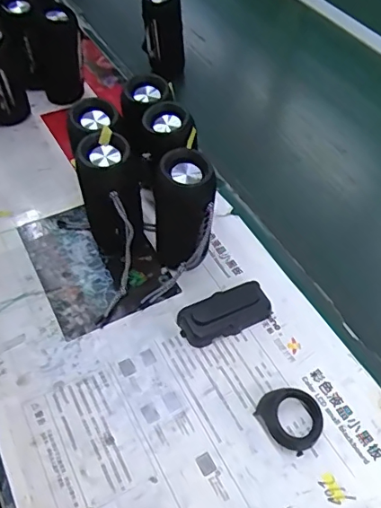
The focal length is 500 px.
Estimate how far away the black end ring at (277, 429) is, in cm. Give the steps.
Edge pixels: (267, 392), (311, 447)
True size: about 7.1 cm
Size in the image = sqrt((311 - 267)^2 + (447 - 392)^2) = 70 px
Depth = focal length * true size / size in the image = 500 * 7.1 / 70 = 50.7 cm
